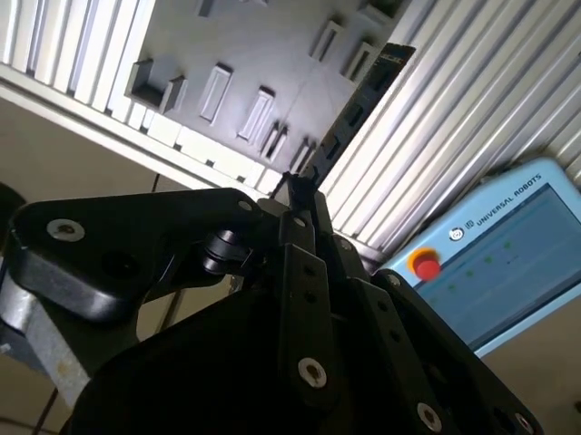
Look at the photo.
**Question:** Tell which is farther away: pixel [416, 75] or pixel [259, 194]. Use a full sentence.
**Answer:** Ranking pixel [416, 75] and pixel [259, 194] by depth, the farther comes out as pixel [259, 194].

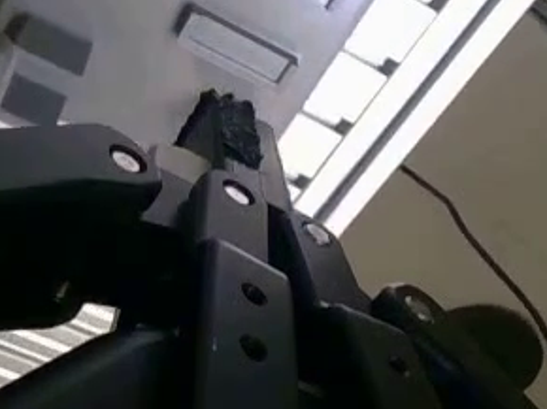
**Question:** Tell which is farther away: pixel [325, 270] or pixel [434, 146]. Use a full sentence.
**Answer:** Ranking pixel [325, 270] and pixel [434, 146] by depth, the farther comes out as pixel [434, 146].

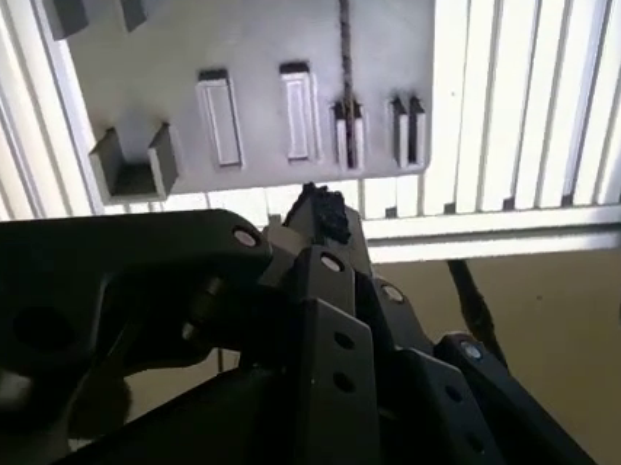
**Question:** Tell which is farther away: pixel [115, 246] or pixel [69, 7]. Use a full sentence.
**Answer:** Ranking pixel [115, 246] and pixel [69, 7] by depth, the farther comes out as pixel [69, 7].

